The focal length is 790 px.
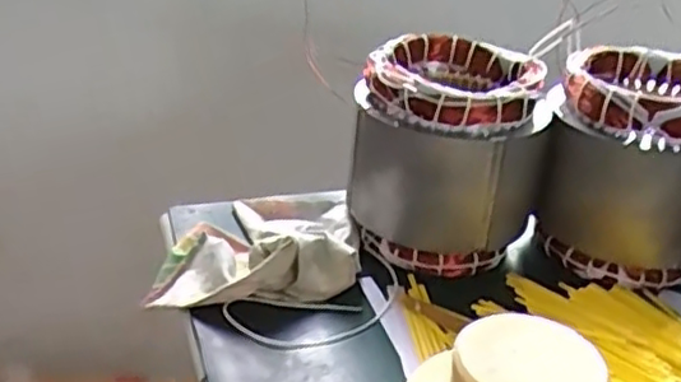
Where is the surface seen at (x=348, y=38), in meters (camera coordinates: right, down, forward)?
(0.013, -0.250, 1.293)

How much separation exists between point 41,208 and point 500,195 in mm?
769

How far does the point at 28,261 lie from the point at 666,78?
88.0cm

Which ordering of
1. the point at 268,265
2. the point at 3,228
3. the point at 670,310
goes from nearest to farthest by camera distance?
the point at 268,265, the point at 670,310, the point at 3,228

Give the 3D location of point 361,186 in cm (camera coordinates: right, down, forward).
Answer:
(1.8, -0.4, 68.3)

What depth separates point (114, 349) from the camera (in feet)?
3.849

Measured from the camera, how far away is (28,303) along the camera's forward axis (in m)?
1.133

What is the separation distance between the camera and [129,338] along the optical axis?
1.169 m

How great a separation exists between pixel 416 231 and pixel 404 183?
0.141 ft

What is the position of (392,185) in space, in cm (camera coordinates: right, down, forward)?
(4.3, -0.5, 66.3)

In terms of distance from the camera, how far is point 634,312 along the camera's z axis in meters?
0.628

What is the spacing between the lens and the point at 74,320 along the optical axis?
1150 mm

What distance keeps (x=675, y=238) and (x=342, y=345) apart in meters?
0.278

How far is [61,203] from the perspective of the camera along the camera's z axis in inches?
45.12

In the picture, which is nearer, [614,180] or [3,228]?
[614,180]

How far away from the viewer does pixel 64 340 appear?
1.158m

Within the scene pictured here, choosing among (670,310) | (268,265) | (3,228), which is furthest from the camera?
(3,228)

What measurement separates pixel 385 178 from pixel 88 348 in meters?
0.696

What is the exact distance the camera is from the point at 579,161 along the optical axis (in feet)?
2.093

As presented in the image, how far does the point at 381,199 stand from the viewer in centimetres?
67.7

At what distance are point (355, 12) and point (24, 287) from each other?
0.669m

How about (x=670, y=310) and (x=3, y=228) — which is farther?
(x=3, y=228)

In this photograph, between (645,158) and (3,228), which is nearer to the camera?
(645,158)
